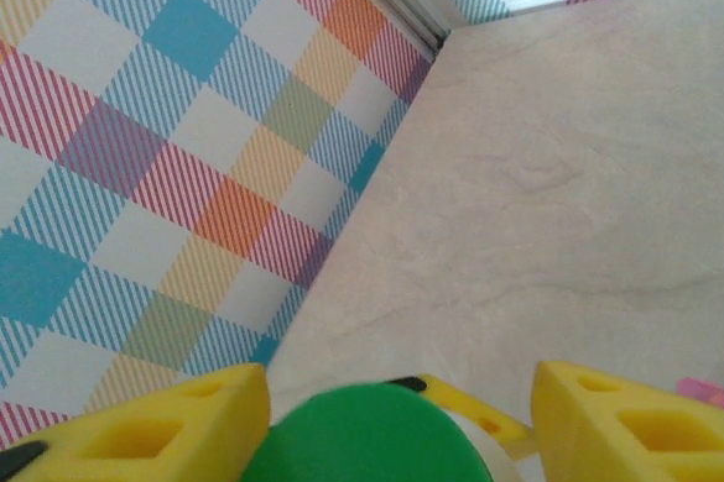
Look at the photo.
Prompt: the green round cap seen at 362,440 less than 1.2 inches from the end effector fingertips
Options: No | Yes
Response: Yes

